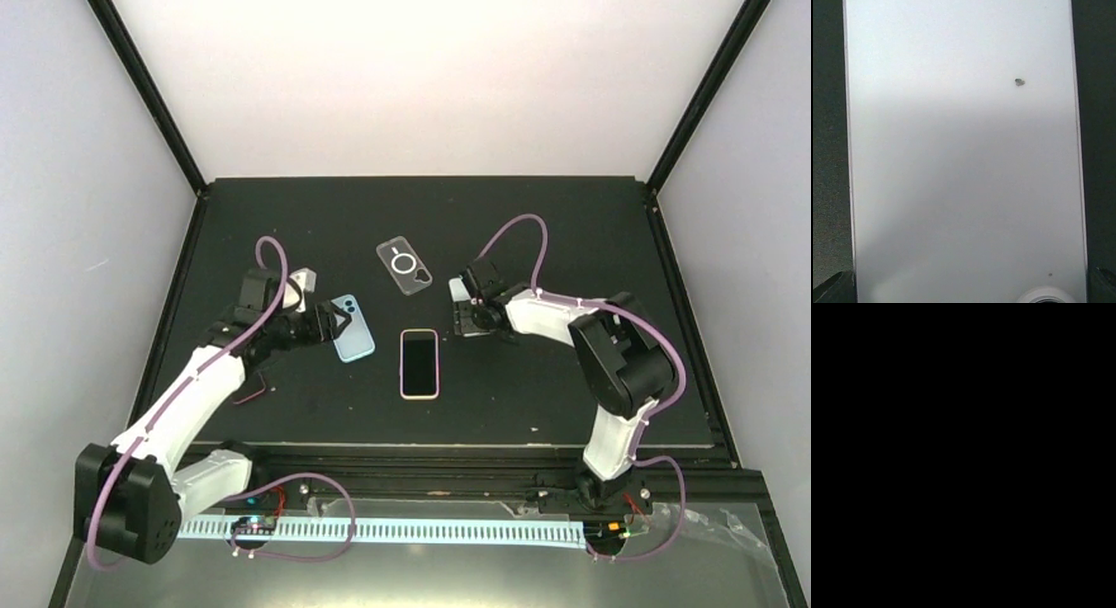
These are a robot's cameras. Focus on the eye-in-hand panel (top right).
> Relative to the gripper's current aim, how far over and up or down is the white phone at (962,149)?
0.003 m left, 0.039 m up
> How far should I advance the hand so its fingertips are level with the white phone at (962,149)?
0.017 m
